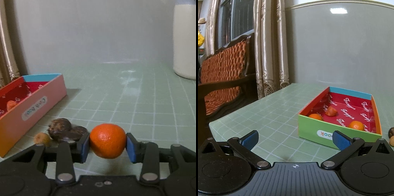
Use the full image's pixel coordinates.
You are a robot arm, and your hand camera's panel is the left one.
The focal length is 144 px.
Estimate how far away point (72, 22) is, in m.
0.496
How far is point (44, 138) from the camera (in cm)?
18.7
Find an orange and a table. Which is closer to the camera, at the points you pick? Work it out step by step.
Orange: pixel (108, 140), depth ~ 11.3 cm
Table: pixel (170, 106), depth ~ 25.4 cm
Compare the depths: 11.3 < 25.4
Answer: orange
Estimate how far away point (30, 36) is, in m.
0.587
